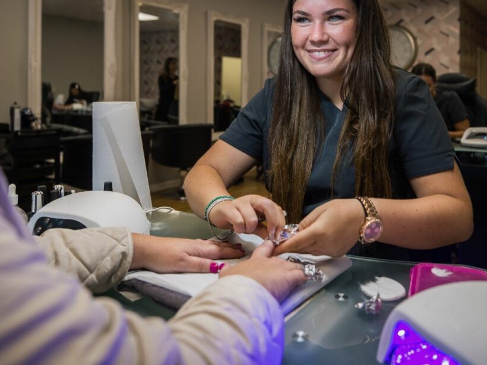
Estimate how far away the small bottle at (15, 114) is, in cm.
375.6
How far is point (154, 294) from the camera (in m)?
0.764
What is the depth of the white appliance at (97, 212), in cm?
102.1
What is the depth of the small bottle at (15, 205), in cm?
112.5
